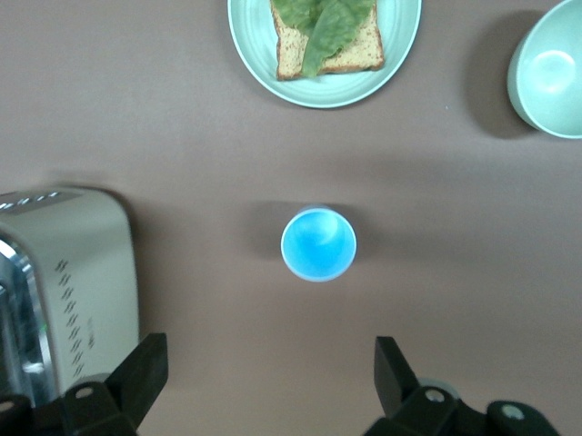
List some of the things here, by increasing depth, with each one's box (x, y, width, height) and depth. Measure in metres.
1. white toaster: [0, 187, 139, 219], 0.316 m
2. green lettuce leaf: [272, 0, 104, 77], 0.349 m
3. bread slice: [271, 2, 114, 79], 0.371 m
4. mint green plate: [227, 0, 194, 108], 0.376 m
5. mint green bowl: [507, 0, 75, 139], 0.385 m
6. blue cup: [281, 206, 75, 76], 0.441 m

